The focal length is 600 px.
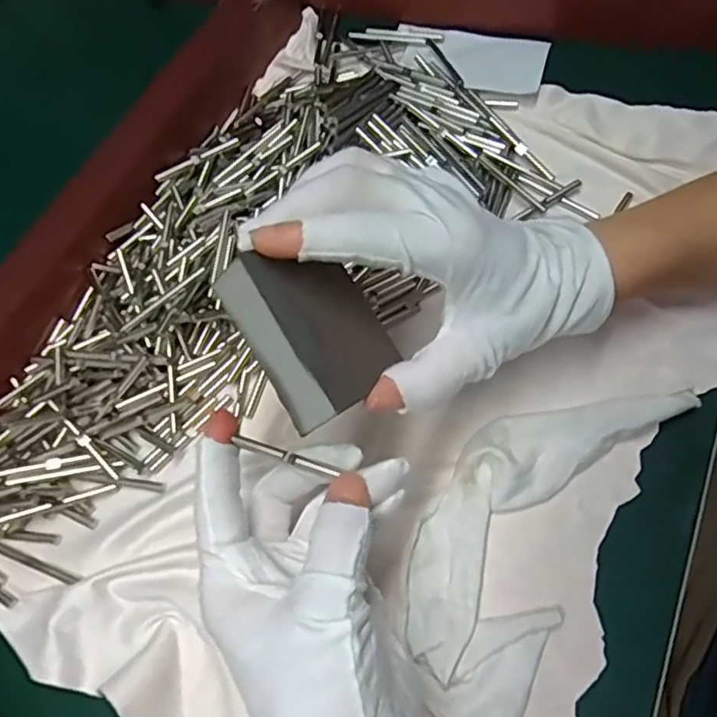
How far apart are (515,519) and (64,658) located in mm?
216

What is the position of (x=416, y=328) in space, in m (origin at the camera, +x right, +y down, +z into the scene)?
(0.032, -0.016, 0.325)

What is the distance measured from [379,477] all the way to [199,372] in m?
0.14

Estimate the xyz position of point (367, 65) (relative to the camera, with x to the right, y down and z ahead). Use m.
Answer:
(0.007, -0.194, 0.401)

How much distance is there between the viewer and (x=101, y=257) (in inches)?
13.94

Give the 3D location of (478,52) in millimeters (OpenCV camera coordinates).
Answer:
(80, -202, 394)

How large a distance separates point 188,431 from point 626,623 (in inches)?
9.08

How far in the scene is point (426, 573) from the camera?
28.3 centimetres

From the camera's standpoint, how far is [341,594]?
197mm

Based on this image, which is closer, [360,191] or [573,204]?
[360,191]

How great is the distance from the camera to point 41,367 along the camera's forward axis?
1.097ft

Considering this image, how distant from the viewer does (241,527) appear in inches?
9.17

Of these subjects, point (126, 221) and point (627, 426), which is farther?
point (126, 221)

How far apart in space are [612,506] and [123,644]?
23.7 cm

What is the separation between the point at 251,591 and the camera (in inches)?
8.55

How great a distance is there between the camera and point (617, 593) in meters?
0.27

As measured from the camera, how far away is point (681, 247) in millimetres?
266

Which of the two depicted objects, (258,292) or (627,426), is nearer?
(258,292)

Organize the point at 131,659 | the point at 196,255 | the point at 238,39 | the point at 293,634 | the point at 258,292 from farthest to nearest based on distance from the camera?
the point at 238,39 > the point at 196,255 > the point at 131,659 > the point at 258,292 > the point at 293,634

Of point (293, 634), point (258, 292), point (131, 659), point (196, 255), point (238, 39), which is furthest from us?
point (238, 39)

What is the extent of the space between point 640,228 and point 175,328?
0.24 metres

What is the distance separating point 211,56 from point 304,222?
0.710 ft

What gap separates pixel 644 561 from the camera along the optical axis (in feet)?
0.88
